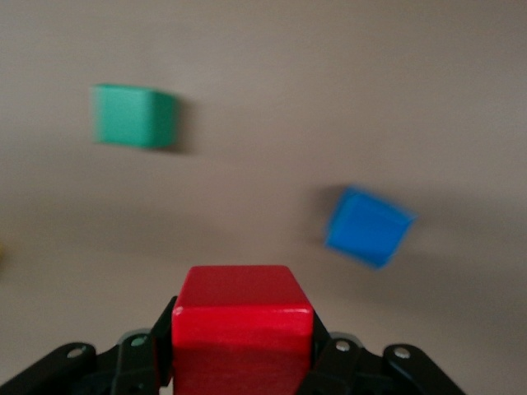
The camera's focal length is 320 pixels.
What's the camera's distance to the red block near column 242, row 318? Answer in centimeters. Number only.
12.4

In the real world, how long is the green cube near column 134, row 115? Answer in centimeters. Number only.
7.1

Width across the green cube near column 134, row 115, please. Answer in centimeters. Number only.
4.9

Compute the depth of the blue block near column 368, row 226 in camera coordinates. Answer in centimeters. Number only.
25.1

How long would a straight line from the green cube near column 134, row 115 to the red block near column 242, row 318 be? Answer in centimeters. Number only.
21.0

